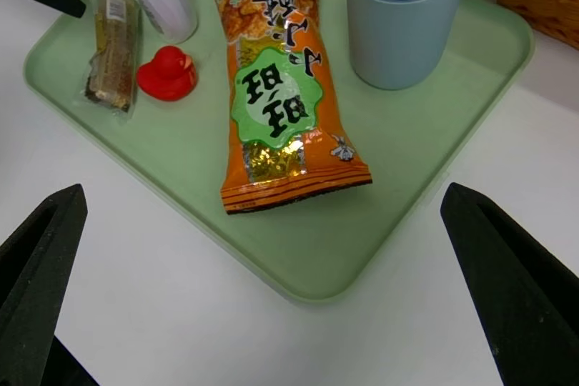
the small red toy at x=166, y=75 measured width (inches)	1.9
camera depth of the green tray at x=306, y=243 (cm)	34.2
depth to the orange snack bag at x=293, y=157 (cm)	32.9
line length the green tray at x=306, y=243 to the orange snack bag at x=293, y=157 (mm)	64
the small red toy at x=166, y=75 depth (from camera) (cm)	38.4
